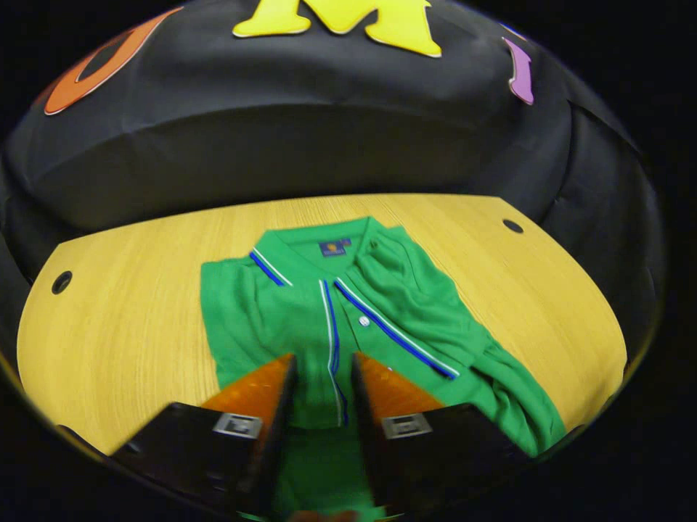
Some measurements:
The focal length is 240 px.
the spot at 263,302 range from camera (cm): 19.0
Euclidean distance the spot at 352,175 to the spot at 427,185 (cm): 15.9
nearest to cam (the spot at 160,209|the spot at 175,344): spot at 175,344
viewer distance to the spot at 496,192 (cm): 50.8
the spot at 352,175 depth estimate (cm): 37.5
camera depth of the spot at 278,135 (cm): 28.0
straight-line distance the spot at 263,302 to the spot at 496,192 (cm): 62.2
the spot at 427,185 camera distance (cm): 42.6
